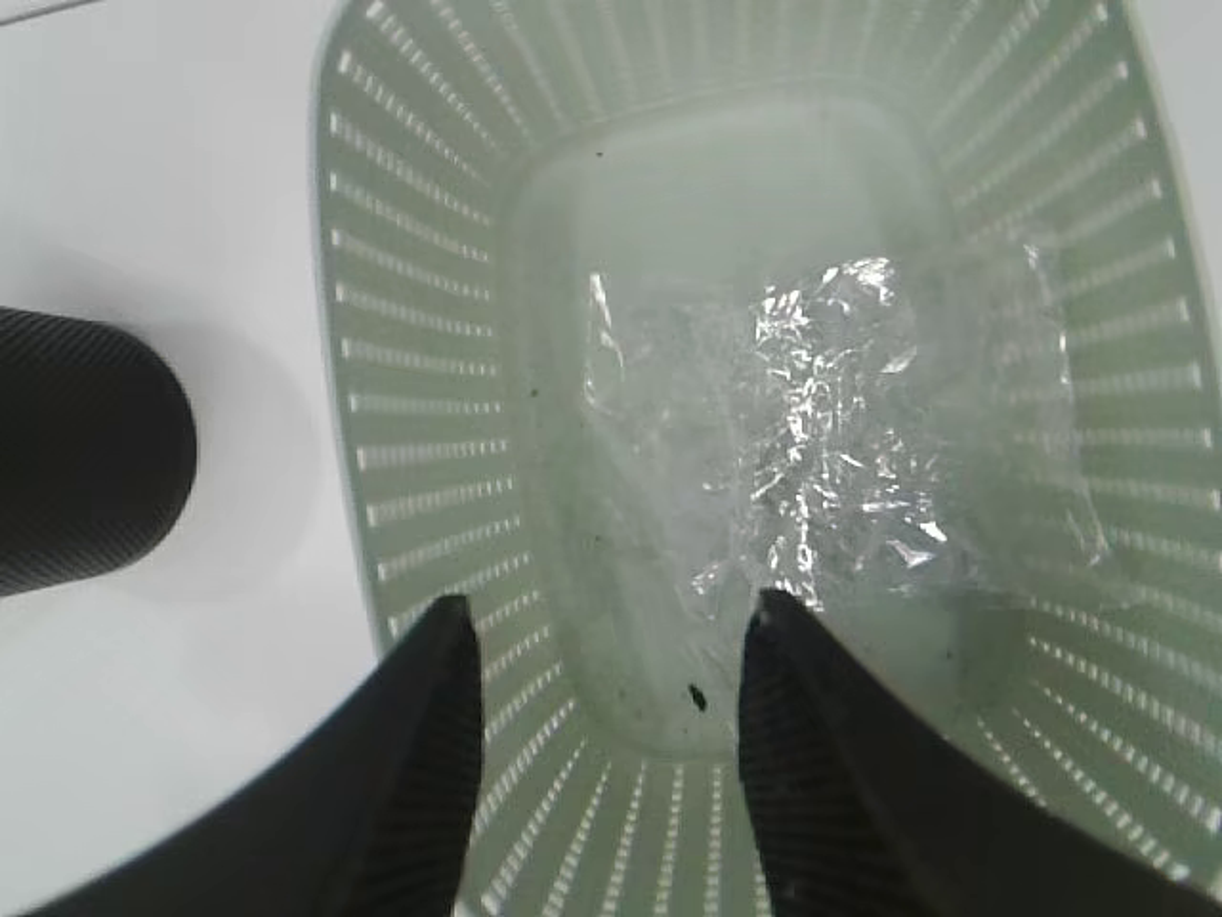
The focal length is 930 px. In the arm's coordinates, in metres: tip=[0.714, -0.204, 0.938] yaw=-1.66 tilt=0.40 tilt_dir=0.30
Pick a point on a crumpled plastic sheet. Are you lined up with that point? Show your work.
Crumpled plastic sheet: at (841, 449)
Spot straight below the gripper: (675, 483)
Error right in the picture ~ 0.043 m
Error up in the picture ~ 0.010 m
Picture right, in the arm's axes = (cos(yaw), sin(yaw)) = (cos(-1.66), sin(-1.66)) = (-0.089, -0.996)
Picture up, in the arm's axes = (-sin(yaw), cos(yaw)) = (0.996, -0.089)
Move = error right * picture right + error up * picture up = 0.043 * (-0.089, -0.996) + 0.010 * (0.996, -0.089) = (0.006, -0.044) m
Goal = tip + move = (0.714, -0.204) + (0.006, -0.044) = (0.720, -0.248) m
Length of the move = sqrt(0.006**2 + (-0.044)**2) = 0.044 m
Lined up (within 0.02 m)? 0.044 >= 0.02, so no
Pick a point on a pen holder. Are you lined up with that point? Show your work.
Pen holder: at (77, 449)
Spot straight below the gripper: (675, 483)
Error right in the picture ~ -0.144 m
Error up in the picture ~ 0.012 m
Picture right, in the arm's axes = (cos(yaw), sin(yaw)) = (cos(-1.66), sin(-1.66)) = (-0.089, -0.996)
Picture up, in the arm's axes = (-sin(yaw), cos(yaw)) = (0.996, -0.089)
Move = error right * picture right + error up * picture up = -0.144 * (-0.089, -0.996) + 0.012 * (0.996, -0.089) = (0.025, 0.142) m
Goal = tip + move = (0.714, -0.204) + (0.025, 0.142) = (0.739, -0.062) m
Length of the move = sqrt(0.025**2 + 0.142**2) = 0.144 m
Lined up (within 0.02 m)? 0.144 >= 0.02, so no
